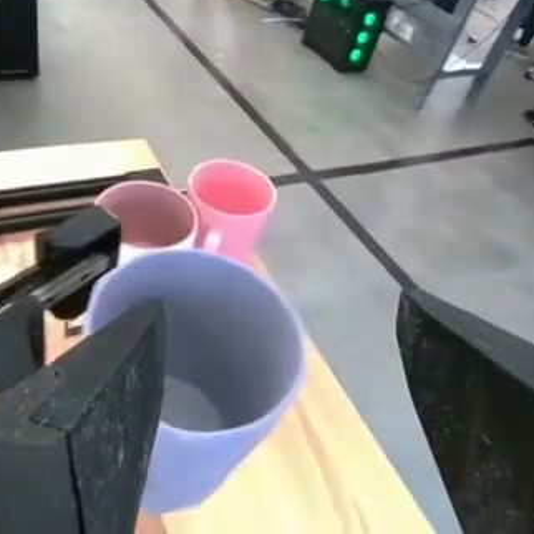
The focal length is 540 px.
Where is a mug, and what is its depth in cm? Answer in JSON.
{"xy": [233, 324], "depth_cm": 24.7}
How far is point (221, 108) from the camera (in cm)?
314.9
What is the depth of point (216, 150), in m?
2.811
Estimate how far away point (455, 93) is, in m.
3.969
